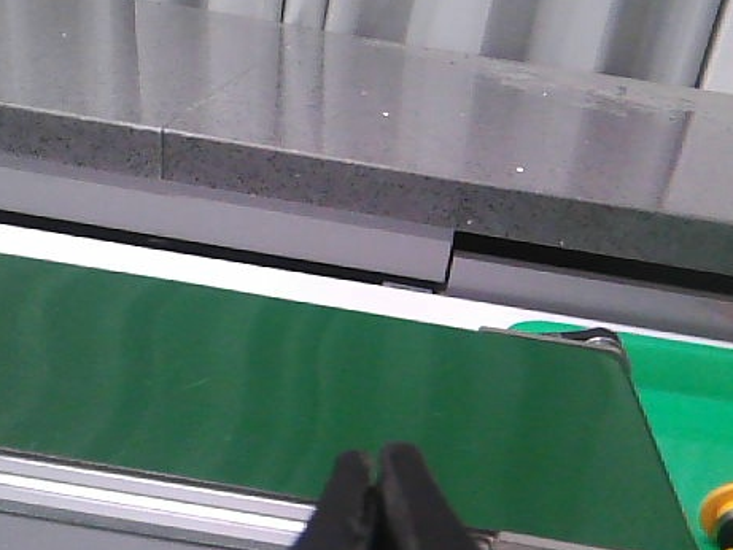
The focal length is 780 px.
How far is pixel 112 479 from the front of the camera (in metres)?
0.28

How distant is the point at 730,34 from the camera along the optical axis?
104.7 centimetres

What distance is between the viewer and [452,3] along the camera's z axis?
1.07 meters

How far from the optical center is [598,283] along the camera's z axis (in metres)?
0.58

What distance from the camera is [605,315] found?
59.5 cm

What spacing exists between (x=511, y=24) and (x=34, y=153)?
2.378 ft

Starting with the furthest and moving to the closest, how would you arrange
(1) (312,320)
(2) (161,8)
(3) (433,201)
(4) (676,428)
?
(2) (161,8) > (3) (433,201) > (4) (676,428) > (1) (312,320)

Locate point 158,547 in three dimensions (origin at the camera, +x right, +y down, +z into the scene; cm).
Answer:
(-7.9, 10.3, 29.7)

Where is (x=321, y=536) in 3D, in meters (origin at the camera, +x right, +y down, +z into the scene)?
(-0.005, 0.029, 0.086)

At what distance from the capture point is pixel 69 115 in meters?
0.56

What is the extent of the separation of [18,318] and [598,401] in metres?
0.27

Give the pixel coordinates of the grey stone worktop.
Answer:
(344, 108)

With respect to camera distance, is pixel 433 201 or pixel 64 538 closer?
pixel 64 538

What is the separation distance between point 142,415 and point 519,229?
0.34 m

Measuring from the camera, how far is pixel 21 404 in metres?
0.30

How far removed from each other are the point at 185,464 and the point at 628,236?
38.3 cm

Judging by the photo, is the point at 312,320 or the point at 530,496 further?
the point at 312,320

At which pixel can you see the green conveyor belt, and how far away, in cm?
(232, 393), 32.8 cm

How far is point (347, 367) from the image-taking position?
1.176ft
